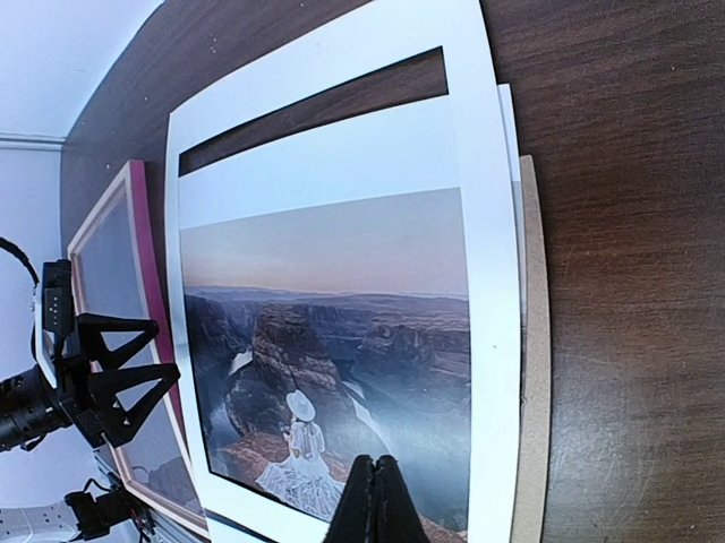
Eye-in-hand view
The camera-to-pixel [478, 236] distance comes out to 18 centimetres.
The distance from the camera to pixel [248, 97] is 26 centimetres.
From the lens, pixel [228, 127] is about 27 centimetres away.
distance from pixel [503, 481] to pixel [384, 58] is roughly 24 centimetres
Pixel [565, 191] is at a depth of 15 centimetres.
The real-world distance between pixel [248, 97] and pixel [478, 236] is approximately 20 centimetres.
